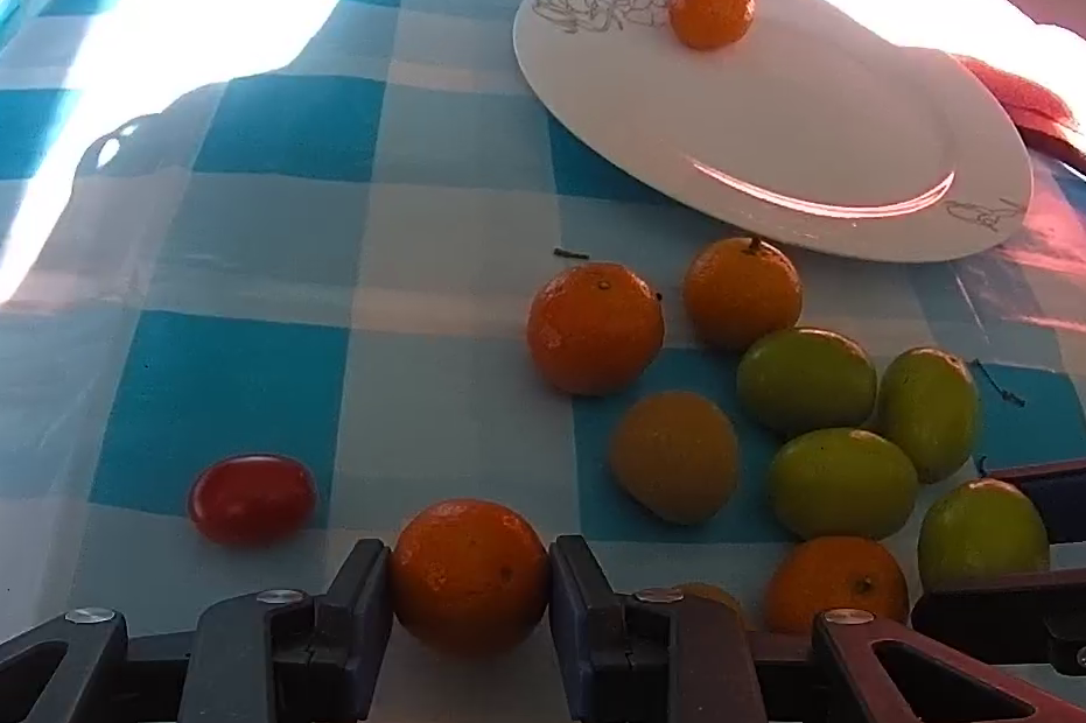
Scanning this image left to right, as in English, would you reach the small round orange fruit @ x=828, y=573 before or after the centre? After.
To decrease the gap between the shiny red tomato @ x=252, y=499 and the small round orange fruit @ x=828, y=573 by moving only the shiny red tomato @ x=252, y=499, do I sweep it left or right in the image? Right.
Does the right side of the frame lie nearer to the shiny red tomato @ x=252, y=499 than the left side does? No.
